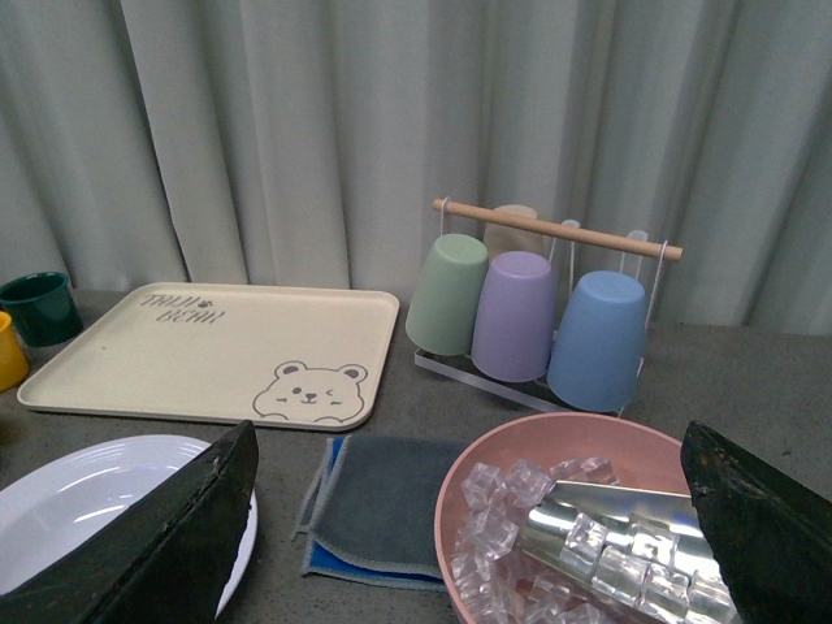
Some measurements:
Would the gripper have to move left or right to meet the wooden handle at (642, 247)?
right
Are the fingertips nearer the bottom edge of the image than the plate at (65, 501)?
no
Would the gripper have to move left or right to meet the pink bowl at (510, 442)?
right
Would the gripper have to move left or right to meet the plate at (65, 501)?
left
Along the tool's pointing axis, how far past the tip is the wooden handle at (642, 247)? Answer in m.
0.357m
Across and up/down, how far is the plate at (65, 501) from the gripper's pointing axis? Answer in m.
left: 0.289m, down: 0.262m
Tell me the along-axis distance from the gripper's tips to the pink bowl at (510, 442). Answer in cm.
20.2cm
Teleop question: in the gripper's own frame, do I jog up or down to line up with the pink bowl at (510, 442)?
down
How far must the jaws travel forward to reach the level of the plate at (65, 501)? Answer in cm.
20.4cm
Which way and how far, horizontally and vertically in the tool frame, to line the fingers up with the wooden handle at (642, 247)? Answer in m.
right: 0.193m, down: 0.107m
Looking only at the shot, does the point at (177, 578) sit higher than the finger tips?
no
